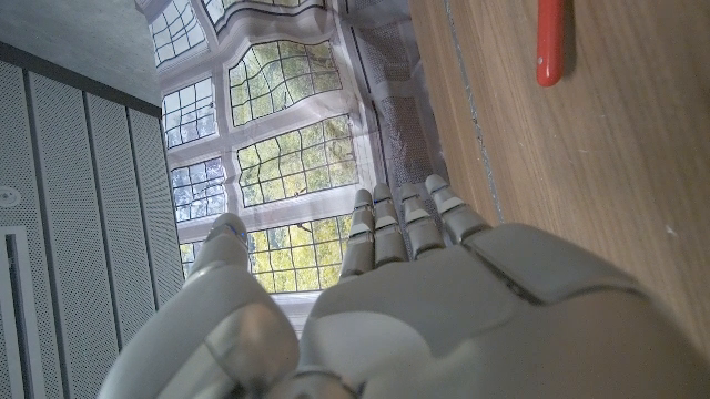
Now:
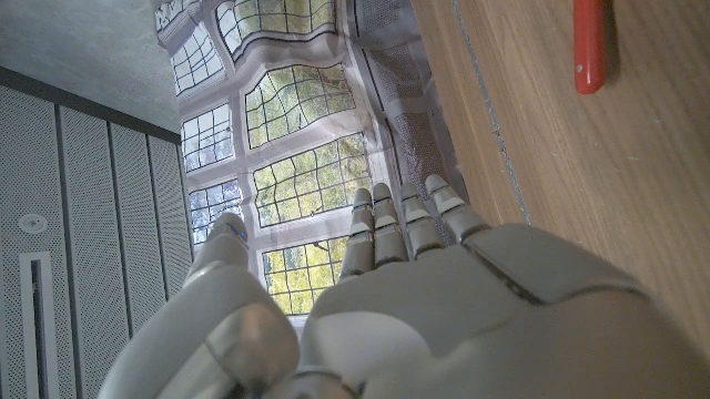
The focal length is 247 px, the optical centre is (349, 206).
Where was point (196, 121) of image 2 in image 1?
[178, 95]
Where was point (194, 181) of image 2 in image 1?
[176, 158]
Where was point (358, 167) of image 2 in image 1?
[343, 150]
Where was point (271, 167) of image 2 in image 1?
[255, 147]
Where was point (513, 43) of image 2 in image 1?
[490, 31]
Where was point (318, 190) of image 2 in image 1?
[303, 171]
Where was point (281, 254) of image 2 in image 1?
[265, 234]
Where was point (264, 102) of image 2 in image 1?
[248, 78]
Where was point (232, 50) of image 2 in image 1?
[214, 20]
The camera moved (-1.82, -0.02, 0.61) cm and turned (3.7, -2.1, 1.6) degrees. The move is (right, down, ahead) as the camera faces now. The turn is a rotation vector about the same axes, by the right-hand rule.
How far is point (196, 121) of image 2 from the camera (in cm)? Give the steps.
Match in image 1: (178, 95)
Lens distortion: small, but non-square pixels can throw off triangulation
Depth by eye ≈ 82.3 cm
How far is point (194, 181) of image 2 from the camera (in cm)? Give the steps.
Match in image 1: (176, 158)
Lens distortion: small
With the camera's turn undone = (176, 158) rotated by (-3.7, 2.1, -1.6) degrees = (190, 180)
Shift in x = 190 - 194 = -4 px, too small to triangulate
Depth by eye ≈ 80.3 cm
